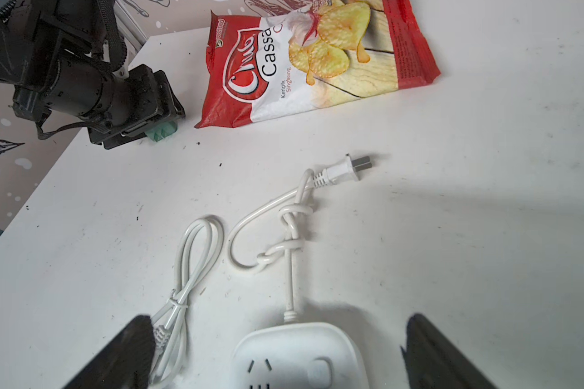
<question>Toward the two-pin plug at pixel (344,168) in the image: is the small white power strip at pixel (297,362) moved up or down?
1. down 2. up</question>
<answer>2</answer>
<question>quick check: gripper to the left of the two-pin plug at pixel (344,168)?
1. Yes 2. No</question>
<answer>1</answer>
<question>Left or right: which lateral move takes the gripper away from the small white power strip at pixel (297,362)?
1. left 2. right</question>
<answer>1</answer>
